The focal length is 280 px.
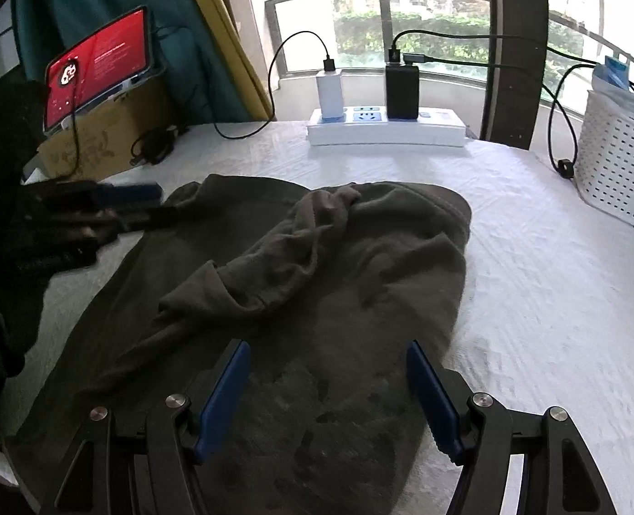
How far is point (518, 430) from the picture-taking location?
56 mm

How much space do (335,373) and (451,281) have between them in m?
0.082

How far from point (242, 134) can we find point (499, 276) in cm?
36.8

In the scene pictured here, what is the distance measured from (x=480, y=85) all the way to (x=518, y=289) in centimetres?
187.6

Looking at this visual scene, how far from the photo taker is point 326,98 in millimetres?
295

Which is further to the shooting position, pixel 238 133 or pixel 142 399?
pixel 238 133

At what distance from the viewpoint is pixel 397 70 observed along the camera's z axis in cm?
24.7

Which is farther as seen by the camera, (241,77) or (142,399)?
(241,77)

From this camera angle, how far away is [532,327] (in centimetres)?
13.4

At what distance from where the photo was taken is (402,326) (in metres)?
0.136

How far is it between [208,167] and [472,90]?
1.772 meters

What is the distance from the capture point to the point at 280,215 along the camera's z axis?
20.1 cm

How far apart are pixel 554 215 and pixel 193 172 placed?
40.0cm

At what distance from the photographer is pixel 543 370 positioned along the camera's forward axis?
0.373 ft

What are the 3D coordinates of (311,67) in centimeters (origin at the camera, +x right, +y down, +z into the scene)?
(-5.3, -138.6, 171.9)

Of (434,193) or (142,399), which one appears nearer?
(142,399)

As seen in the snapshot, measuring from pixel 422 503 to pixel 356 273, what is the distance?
5.22 inches

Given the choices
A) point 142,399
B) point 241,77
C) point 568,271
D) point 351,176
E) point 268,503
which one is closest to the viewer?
point 268,503

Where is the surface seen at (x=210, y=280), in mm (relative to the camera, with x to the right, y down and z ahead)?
(-55, 12, 140)

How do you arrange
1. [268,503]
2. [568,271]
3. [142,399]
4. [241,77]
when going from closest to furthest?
[268,503] → [142,399] → [568,271] → [241,77]

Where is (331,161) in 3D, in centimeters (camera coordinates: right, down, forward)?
(1.4, -10.1, 28.5)

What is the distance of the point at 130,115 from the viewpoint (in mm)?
321

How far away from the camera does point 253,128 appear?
0.382 meters
